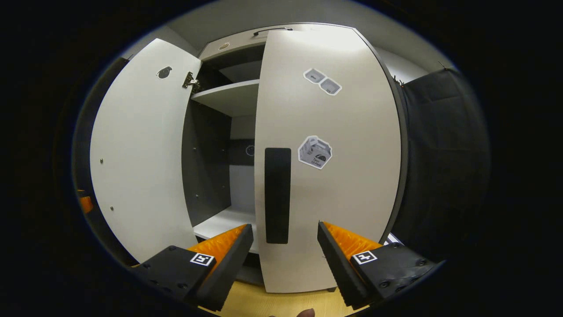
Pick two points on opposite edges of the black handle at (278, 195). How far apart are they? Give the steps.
Actual span ≈ 3.0 cm
Opposite edges: (264, 195), (289, 195)
Span in pixels = 289 − 264 = 25 px
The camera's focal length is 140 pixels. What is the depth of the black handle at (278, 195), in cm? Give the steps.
Distance from the camera = focal length × actual span / span in pixels = 140 × 3.0 / 25 = 16.8 cm
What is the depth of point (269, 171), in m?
0.162
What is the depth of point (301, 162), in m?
0.184
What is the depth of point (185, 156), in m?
0.298
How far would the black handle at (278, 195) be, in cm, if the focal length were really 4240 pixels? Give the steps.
Distance from the camera = focal length × actual span / span in pixels = 4240 × 3.0 / 25 = 508.8 cm
